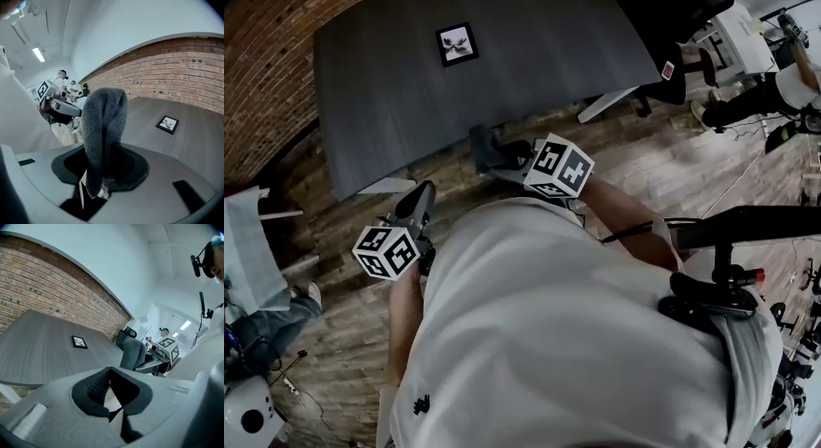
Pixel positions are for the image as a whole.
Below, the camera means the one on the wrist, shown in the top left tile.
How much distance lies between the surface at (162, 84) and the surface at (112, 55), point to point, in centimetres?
approx 90 centimetres
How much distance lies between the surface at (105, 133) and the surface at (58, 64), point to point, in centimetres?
approx 466 centimetres
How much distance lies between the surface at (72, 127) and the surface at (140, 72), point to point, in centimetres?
approx 220 centimetres
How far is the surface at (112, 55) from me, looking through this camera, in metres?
The depth is 0.93 metres.
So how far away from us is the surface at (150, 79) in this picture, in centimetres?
I'd estimate 79 centimetres.
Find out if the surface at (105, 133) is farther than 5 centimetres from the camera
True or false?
true
